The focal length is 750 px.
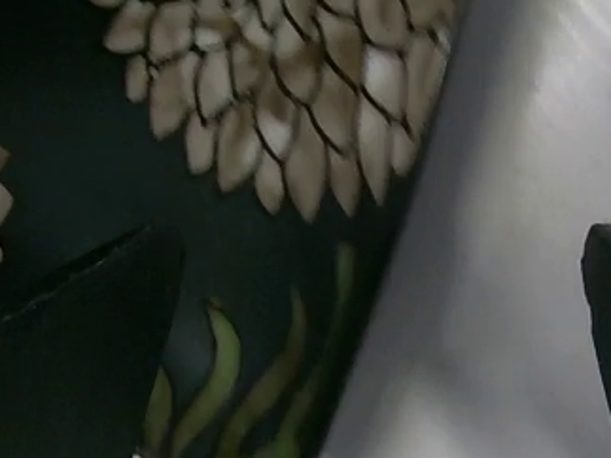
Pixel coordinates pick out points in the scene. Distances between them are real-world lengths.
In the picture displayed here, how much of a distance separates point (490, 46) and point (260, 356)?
3.44 inches

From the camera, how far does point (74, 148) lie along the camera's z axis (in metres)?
0.203

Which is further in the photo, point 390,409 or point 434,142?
point 390,409

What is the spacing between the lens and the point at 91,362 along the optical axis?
0.117 metres

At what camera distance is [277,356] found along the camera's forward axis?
0.176 metres

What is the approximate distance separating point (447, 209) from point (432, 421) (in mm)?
52

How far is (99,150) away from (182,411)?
0.068 meters

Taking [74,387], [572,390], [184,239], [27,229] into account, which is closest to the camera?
[74,387]

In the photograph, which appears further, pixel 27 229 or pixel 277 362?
pixel 27 229

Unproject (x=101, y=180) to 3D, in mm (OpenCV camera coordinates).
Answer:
(-52, -13, 198)

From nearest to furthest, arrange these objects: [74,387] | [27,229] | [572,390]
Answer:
[74,387]
[572,390]
[27,229]

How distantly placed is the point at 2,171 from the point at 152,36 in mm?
74

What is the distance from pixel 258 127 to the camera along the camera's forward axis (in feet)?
0.536

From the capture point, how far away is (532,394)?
16.2 centimetres

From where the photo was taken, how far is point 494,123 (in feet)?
0.491

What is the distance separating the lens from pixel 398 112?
0.476 ft

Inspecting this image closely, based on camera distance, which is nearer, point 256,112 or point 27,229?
point 256,112

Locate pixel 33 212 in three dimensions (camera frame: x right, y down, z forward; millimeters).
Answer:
(-75, -5, 219)

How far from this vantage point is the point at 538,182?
14.8cm

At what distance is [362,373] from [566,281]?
2.33 inches

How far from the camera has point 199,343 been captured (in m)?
0.185

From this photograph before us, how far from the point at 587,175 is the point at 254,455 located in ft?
0.323

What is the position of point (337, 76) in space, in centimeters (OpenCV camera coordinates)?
(0.7, -3.1, 15.0)
